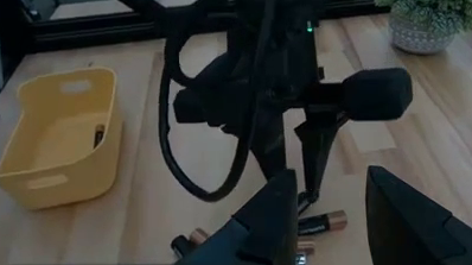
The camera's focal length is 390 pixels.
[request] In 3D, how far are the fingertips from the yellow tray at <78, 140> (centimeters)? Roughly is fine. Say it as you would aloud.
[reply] Thirty-nine centimetres
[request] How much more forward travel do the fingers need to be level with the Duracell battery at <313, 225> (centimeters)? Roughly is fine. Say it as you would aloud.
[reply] Eighteen centimetres
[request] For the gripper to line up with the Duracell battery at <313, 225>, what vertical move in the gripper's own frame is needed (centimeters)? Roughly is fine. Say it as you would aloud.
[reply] Fourteen centimetres down
